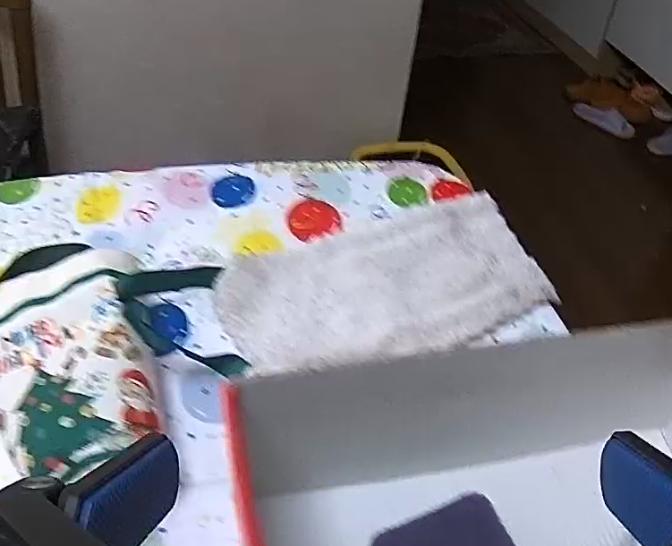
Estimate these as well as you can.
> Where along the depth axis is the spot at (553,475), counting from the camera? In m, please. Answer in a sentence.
The depth of the spot at (553,475) is 0.367 meters.
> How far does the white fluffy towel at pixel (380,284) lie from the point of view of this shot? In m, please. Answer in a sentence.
The white fluffy towel at pixel (380,284) lies at roughly 0.467 meters from the camera.
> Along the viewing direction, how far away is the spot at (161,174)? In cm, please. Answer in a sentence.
The spot at (161,174) has a depth from the camera of 53.8 centimeters.
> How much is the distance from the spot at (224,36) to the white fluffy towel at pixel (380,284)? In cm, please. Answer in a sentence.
The straight-line distance between the spot at (224,36) and the white fluffy towel at pixel (380,284) is 85.3 centimeters.
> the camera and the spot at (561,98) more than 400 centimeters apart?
no
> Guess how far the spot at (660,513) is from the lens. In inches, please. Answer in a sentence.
The estimated depth of the spot at (660,513) from the camera is 4.1 inches.
